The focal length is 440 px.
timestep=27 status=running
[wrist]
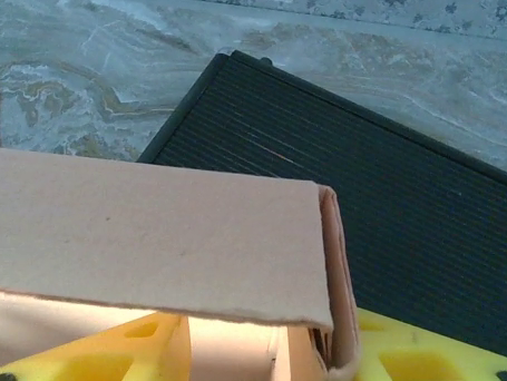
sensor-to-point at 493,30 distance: 18.0 in
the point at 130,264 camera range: 2.8 in
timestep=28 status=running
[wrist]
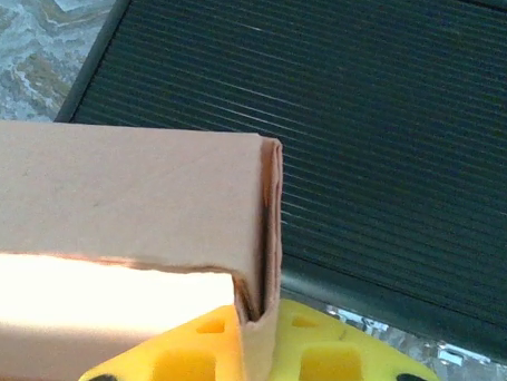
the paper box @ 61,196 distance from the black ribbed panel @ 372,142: 7.4 in
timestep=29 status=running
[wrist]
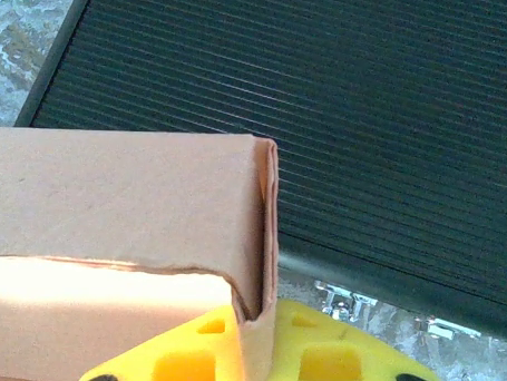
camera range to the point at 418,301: 8.1 in
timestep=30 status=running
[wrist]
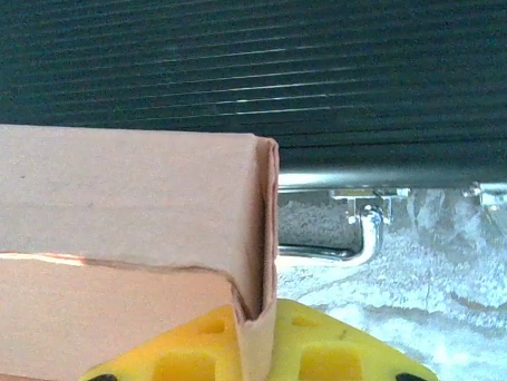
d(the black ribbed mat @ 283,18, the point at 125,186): 5.1 in
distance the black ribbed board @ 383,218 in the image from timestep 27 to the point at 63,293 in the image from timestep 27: 9.7 in
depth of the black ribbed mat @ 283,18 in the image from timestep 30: 6.7 in
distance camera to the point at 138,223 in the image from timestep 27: 3.1 in
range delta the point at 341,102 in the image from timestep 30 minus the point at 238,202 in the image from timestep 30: 3.9 in
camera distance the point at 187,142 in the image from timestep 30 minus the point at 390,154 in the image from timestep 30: -3.4 in
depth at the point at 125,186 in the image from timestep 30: 2.6 in
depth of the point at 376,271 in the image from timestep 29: 8.1 in
